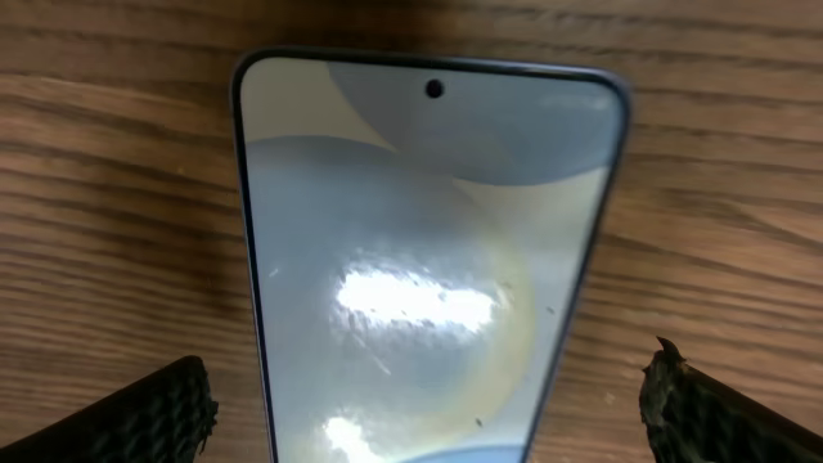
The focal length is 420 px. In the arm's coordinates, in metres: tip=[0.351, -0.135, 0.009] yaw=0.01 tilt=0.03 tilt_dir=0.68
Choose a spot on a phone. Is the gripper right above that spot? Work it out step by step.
Phone: at (427, 162)
Spot straight below the gripper: (407, 339)
Offset right in the picture ≈ 0.004 m
Offset up in the picture ≈ 0.047 m
Picture right, in the arm's axes = (cos(yaw), sin(yaw)) = (cos(0.01), sin(0.01)) = (1.000, 0.010)
Picture up, in the arm's axes = (-sin(yaw), cos(yaw)) = (-0.010, 1.000)
Move = offset right * picture right + offset up * picture up = 0.004 * (1.000, 0.010) + 0.047 * (-0.010, 1.000) = (0.004, 0.047) m
Target = tip + move = (0.351, -0.135) + (0.004, 0.047) = (0.355, -0.088) m
Distance to move = sqrt(0.004^2 + 0.047^2) = 0.047 m
Lined up (within 0.02 m)? 0.047 >= 0.02, so no
